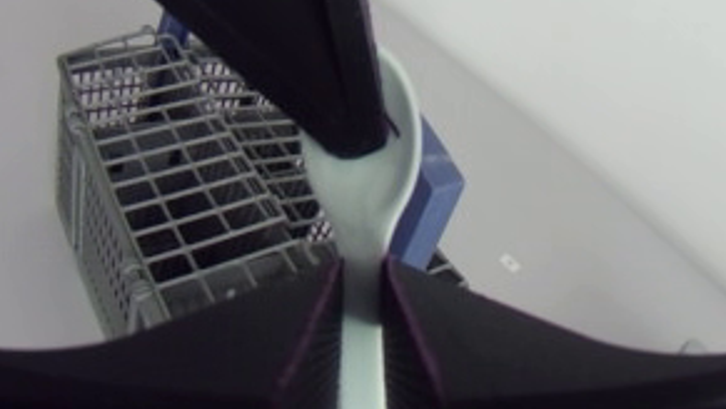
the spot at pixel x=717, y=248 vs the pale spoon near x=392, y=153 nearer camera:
the pale spoon near x=392, y=153
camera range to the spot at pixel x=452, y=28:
77.9 cm
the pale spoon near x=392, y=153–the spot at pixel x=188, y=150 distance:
18.4 cm
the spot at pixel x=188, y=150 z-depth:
27.1 cm
